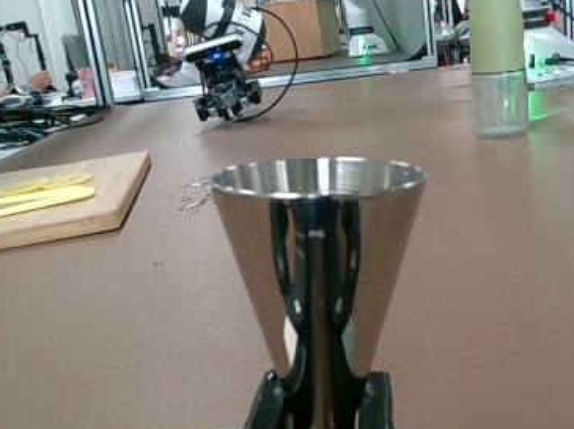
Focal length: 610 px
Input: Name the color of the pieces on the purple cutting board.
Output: They're yellow, but the board is light wood, not purple.
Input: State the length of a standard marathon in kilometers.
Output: About 42.2 kilometers
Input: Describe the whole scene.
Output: A gripper holds a shiny, flared metal cup above a brown tabletop. A wooden board with yellow pieces on it sits to the left, and a clear container with a green upper part stands at the right. Robot arms, cables and a cardboard box are visible in the background.
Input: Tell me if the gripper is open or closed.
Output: The gripper is closed around a shiny metal cup.
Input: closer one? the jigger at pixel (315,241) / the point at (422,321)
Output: The jigger at pixel (315,241)
